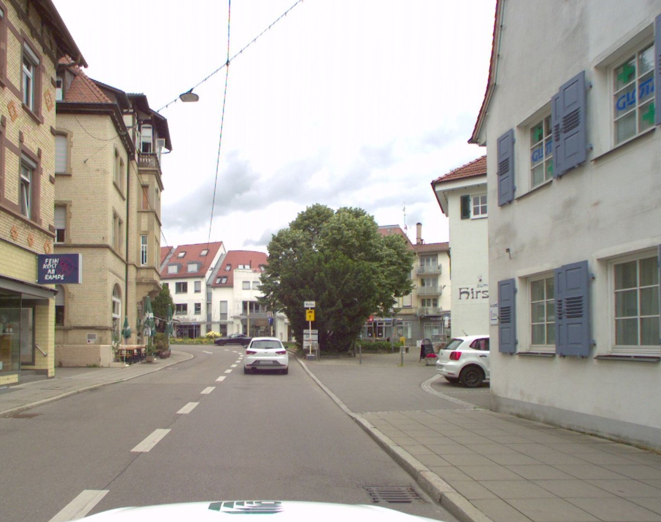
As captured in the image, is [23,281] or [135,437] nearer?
[135,437]

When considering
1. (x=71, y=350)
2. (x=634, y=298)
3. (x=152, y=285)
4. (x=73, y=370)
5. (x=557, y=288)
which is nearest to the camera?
(x=634, y=298)

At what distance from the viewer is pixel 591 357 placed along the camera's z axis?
23.2ft

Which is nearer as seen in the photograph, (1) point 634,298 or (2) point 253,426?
(1) point 634,298

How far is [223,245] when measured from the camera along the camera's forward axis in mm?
71302

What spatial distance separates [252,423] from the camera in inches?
286

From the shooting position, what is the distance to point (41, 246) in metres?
12.8

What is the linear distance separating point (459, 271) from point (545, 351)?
13326 mm

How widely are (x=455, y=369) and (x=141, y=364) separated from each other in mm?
14611

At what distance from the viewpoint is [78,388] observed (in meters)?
10.6

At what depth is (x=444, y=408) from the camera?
9253mm

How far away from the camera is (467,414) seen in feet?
27.9

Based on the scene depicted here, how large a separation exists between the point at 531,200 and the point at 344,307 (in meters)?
17.9

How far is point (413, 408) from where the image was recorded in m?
9.19

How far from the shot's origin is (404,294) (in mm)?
48580

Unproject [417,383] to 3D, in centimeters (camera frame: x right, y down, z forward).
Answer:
(254, 372, 1407)

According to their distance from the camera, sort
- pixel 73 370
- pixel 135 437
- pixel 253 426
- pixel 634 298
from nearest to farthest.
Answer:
pixel 135 437 < pixel 634 298 < pixel 253 426 < pixel 73 370

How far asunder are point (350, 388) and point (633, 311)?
738 cm

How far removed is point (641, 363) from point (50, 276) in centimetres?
1350

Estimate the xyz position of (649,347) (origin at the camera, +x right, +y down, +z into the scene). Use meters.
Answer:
(3.88, 1.14, 6.47)

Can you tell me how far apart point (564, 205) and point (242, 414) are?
6305mm

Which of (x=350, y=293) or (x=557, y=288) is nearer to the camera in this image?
(x=557, y=288)

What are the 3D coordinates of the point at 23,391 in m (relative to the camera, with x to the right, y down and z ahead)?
(-7.58, 3.11, 9.47)
